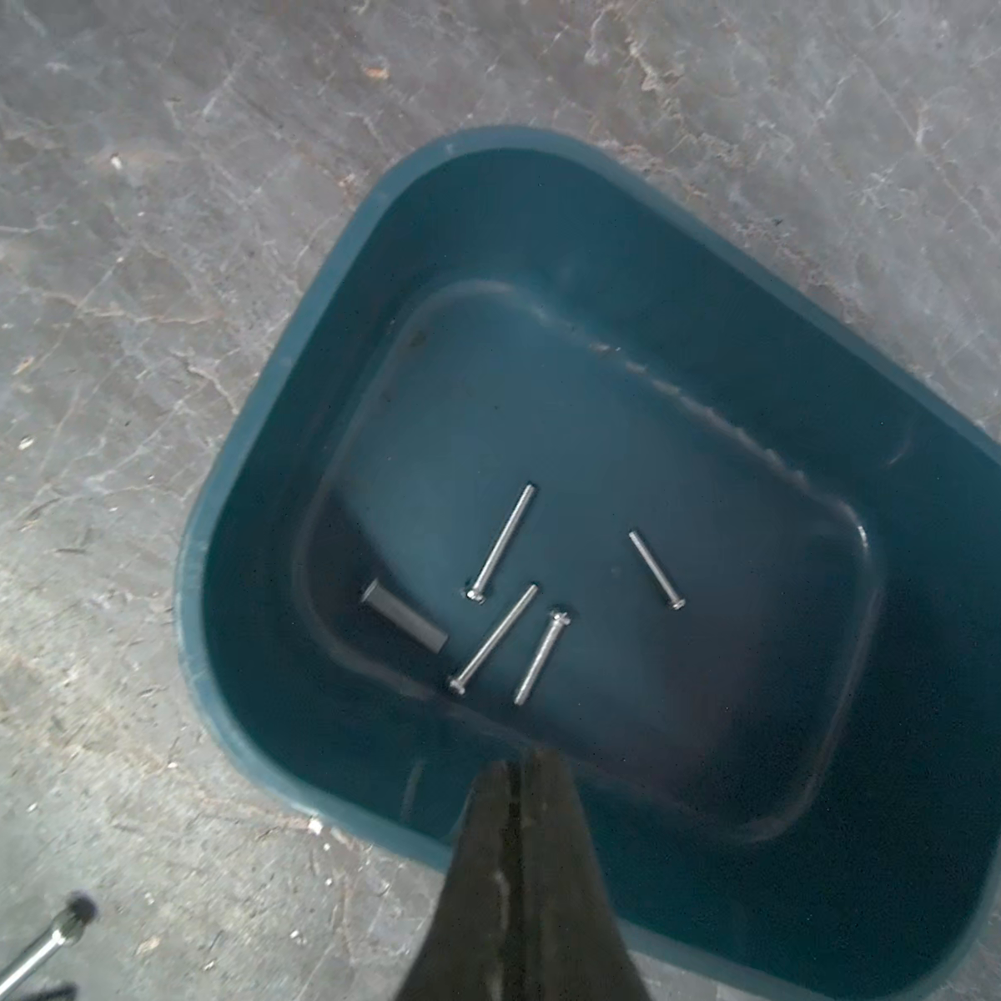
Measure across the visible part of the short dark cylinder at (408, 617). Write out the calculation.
True size ~ 3.2 cm
Edge pixels: (365, 588), (445, 643)
Size in the image = sqrt((445 - 365)**2 + (643 - 588)**2) = 97 px
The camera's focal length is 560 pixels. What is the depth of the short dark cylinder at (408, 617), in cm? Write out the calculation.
Distance = focal length * true size / size in the image = 560 * 3.2 / 97 = 18.5 cm
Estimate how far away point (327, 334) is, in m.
0.138
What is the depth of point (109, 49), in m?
0.180
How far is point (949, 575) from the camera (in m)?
0.211
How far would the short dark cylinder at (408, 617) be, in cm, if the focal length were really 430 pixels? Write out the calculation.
Distance = focal length * true size / size in the image = 430 * 3.2 / 97 = 14.2 cm
